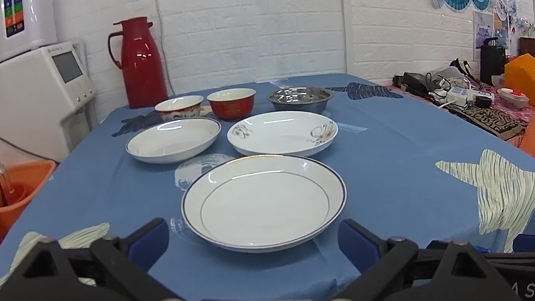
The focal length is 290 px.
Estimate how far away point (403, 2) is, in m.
1.01
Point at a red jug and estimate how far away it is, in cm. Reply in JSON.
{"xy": [139, 61], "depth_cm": 81.4}
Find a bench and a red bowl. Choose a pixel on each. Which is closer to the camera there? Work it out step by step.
Bench: at (404, 142), depth ≈ 45.4 cm
Red bowl: at (231, 103), depth ≈ 59.6 cm
Depths: 45.4 < 59.6
Answer: bench
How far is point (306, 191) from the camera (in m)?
0.34
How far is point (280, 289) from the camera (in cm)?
22.2
